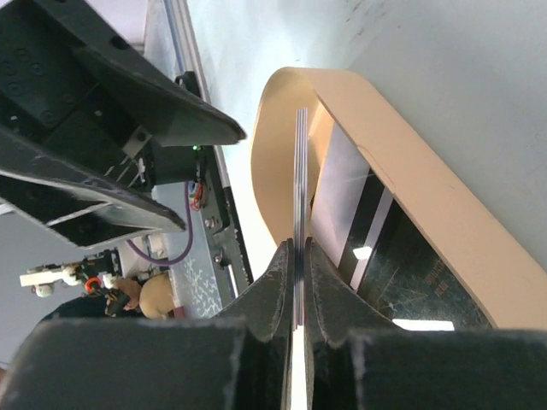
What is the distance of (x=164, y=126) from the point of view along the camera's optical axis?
221 millimetres

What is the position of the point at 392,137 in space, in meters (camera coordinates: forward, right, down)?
(0.151, 0.050, -0.028)

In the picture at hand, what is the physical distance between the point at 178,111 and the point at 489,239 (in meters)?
0.159

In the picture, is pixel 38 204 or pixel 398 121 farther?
pixel 38 204

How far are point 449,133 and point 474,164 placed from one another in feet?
0.057

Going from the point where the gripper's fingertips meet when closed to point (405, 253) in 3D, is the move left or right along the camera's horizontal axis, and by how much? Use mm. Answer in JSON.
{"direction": "right", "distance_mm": 47}

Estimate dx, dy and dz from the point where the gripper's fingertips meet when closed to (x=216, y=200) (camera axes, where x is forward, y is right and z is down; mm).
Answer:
(289, -76, -22)

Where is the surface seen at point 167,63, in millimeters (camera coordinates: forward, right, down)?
(570, -158, -214)

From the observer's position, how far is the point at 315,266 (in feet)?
0.356

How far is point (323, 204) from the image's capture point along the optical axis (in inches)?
8.47

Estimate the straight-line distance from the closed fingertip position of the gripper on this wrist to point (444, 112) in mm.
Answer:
84

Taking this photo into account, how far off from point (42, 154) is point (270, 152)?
12.1cm

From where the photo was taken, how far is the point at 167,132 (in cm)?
22.4

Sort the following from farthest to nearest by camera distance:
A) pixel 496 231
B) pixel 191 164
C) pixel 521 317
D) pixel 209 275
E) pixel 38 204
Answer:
pixel 209 275 > pixel 191 164 > pixel 38 204 > pixel 496 231 > pixel 521 317

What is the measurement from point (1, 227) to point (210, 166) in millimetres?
1868

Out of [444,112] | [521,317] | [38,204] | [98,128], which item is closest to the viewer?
[521,317]

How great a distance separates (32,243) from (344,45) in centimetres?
206.5

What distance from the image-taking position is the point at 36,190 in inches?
7.55

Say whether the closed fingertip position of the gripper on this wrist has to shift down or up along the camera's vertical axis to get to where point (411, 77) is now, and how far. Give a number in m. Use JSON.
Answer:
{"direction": "up", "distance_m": 0.076}

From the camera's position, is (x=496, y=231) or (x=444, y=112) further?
(x=444, y=112)

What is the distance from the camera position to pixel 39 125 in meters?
0.202

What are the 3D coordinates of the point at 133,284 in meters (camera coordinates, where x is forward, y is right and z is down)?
(1.027, -0.375, 0.216)

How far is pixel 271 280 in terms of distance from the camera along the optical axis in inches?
3.87

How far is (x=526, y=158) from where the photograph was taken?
0.407 feet

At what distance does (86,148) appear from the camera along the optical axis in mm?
216

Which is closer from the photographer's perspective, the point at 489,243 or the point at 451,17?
the point at 489,243

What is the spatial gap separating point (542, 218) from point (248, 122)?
264mm
